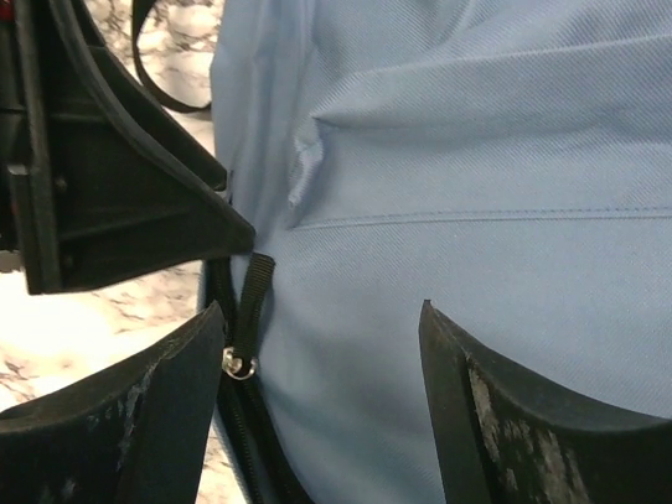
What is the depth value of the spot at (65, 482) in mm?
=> 64
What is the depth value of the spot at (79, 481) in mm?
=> 68
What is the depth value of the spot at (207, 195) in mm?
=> 186
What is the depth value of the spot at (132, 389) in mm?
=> 87
